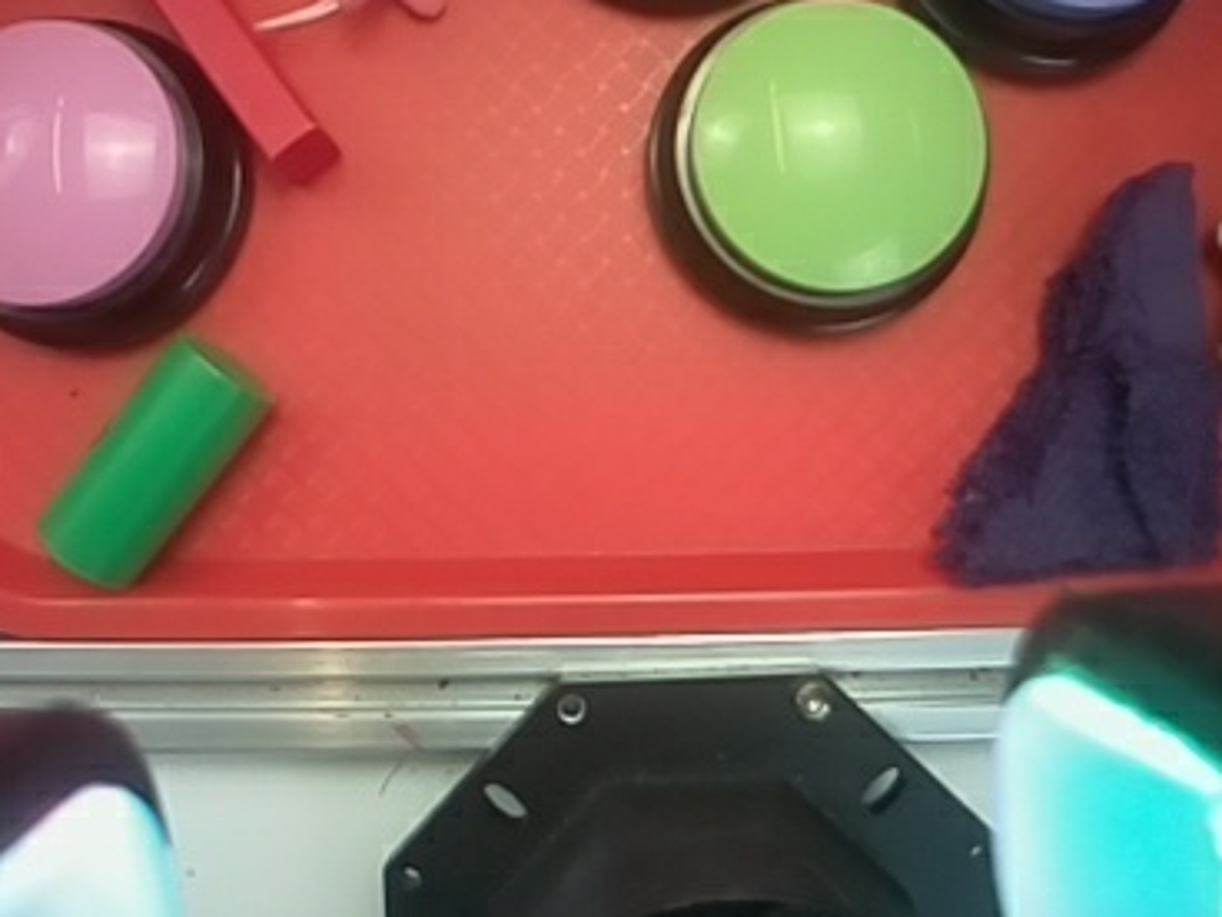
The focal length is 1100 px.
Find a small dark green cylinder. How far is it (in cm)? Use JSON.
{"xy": [157, 460], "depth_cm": 26.6}
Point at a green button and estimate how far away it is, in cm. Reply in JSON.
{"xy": [838, 151], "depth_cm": 26.3}
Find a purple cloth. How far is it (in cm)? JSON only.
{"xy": [1097, 403], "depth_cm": 28.0}
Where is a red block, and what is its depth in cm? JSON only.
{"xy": [207, 18], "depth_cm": 26.7}
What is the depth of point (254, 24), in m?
0.296
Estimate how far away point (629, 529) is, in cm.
29.2
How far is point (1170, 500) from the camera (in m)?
0.279
